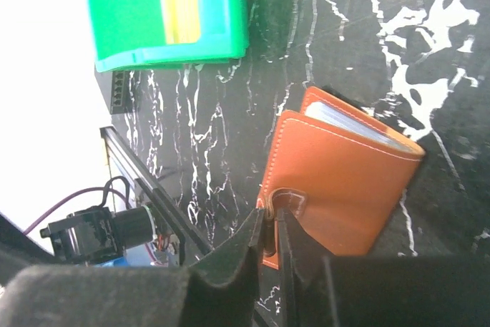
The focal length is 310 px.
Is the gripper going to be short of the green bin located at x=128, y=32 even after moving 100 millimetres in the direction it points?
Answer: Yep
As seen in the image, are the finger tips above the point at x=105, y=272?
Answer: Yep
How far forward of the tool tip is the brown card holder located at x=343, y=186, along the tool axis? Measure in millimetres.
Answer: 15 millimetres
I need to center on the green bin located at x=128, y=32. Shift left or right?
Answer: Left
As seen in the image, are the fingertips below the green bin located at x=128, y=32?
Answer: Yep
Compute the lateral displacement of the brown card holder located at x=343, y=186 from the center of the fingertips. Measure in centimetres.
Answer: Right 4.3 centimetres
